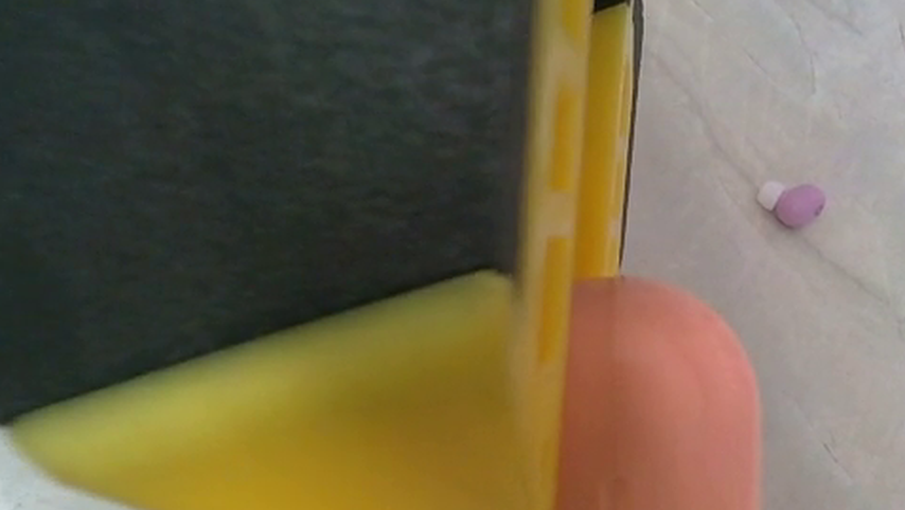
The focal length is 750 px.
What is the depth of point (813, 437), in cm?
27.7
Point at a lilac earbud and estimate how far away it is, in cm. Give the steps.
Position in the image: (796, 207)
Edge pixels: (761, 204), (823, 207)
Apparent size = sqrt((823 - 761)^2 + (207 - 204)^2) = 62 px
Actual size: about 2.5 cm
Depth = focal length * actual size / apparent size = 750 * 2.5 / 62 = 30.2 cm
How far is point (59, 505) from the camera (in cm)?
21.2
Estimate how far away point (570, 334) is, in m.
0.071
